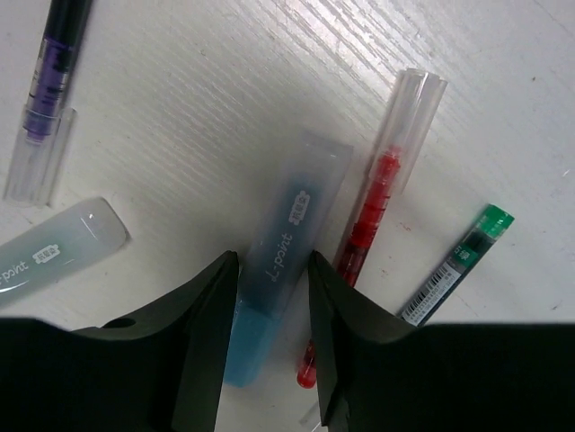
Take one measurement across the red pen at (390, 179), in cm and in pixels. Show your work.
True size ~ 1.5 cm
Endpoints: (369, 171), (404, 185)
Apparent size = sqrt((404 - 369)**2 + (185 - 171)**2) = 38 px
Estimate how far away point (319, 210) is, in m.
0.139
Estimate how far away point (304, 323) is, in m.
0.161
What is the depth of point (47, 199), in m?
0.146
